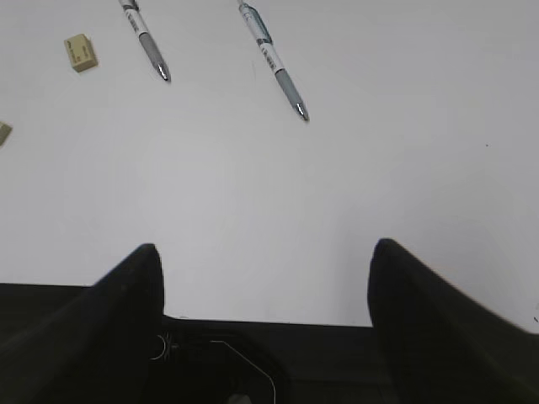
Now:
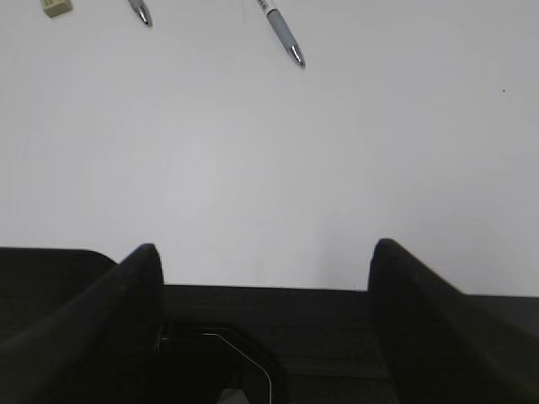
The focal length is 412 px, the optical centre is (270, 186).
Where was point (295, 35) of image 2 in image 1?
[300, 91]
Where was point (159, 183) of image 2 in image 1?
[179, 227]
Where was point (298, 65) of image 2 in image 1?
[303, 119]
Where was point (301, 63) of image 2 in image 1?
[306, 118]
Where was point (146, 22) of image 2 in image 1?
[165, 78]
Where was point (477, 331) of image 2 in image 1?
on the gripper
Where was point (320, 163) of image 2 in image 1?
[322, 210]
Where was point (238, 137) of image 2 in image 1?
[249, 185]
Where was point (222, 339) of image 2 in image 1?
[229, 346]
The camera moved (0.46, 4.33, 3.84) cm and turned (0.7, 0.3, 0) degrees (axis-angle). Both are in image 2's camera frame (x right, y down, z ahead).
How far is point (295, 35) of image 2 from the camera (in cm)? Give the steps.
In image 1: (300, 91)
Lens distortion: small
With the camera's turn undone = (300, 91) rotated by (-0.7, -0.3, 0) degrees = (298, 96)
Shift in y = 96 − 35 = 61 px
Pixels from centre = 96 − 186 = -90 px
Depth = (focal length × move down − pixels from centre × move ahead) ÷ shift = (412 × 4.33 − (-90) × 3.84) ÷ 61 = (1783.96 − (-345.6)) ÷ 61 = 2129.56 ÷ 61 = 34.9 cm
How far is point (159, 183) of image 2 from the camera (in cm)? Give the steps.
In image 1: (179, 227)
Lens distortion: small
With the camera's turn undone = (179, 227) rotated by (-0.7, -0.3, 0) degrees = (177, 232)
Shift in y = 232 − 183 = 49 px
Pixels from centre = 232 − 186 = 46 px
Depth = (focal length × move down − pixels from centre × move ahead) ÷ shift = (412 × 4.33 − 46 × 3.84) ÷ 49 = (1783.96 − 176.64) ÷ 49 = 1607.32 ÷ 49 = 32.8 cm
